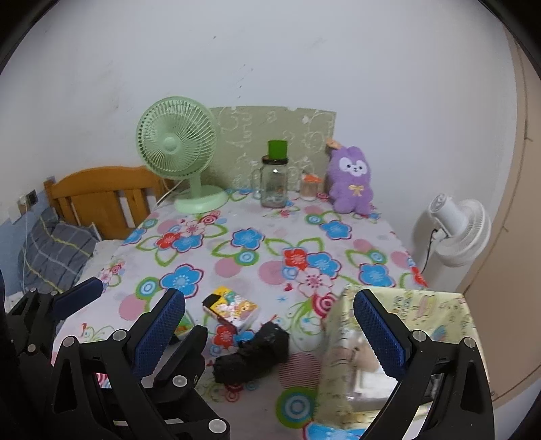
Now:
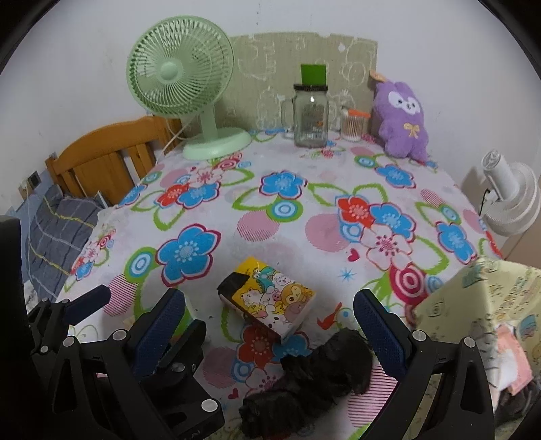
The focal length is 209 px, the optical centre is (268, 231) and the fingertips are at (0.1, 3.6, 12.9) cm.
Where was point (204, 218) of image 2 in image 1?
[192, 260]
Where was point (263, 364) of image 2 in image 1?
[227, 346]
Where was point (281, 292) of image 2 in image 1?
[239, 305]
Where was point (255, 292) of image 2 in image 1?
[224, 304]
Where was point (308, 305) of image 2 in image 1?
[253, 313]
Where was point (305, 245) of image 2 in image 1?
[257, 281]
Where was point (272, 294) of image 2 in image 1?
[233, 306]
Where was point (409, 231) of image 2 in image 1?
[334, 272]
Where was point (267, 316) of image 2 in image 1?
[230, 316]
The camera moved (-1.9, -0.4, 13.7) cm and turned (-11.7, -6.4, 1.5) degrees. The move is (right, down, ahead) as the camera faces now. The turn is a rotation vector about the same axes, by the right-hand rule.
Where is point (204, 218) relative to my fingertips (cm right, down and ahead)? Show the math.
Match in image 1: (192, 260)
Lens distortion: too large to triangulate
Depth by eye ≈ 27.7 cm
Right of the camera ≈ -8.8 cm
Down from the camera ≈ -1.8 cm
From the fingertips = (right, down, depth) - fingertips = (-8.8, -1.8, 27.7) - (0.1, 3.6, 12.9) = (-8.9, -5.4, 14.8) cm
Is that point where the fingertips would close? no
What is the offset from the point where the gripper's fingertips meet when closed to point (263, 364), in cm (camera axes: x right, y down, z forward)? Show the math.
Match in image 1: (227, 346)
Lens distortion: large, but it mostly cancels out here
With the camera's turn undone = (227, 346) rotated by (11.7, 6.4, -1.5) degrees = (255, 295)
Parallax in y = 295 - 364 = -69 px
Pixels from centre = 295 - 231 = 64 px
Depth = (focal length * move down - pixels from centre * move ahead) / parallax = (209 * (-0.4) - 64 * 13.7) / (-69) = (-83.6 - 876.8) / (-69) = -960.4 / (-69) = 13.9 cm
Right of the camera ≈ -0.4 cm
Down from the camera ≈ 10.3 cm
From the fingertips = (right, down, depth) - fingertips = (-0.4, 10.3, 13.9) - (0.1, 3.6, 12.9) = (-0.5, 6.7, 1.0) cm
Is that point where the fingertips would close? no
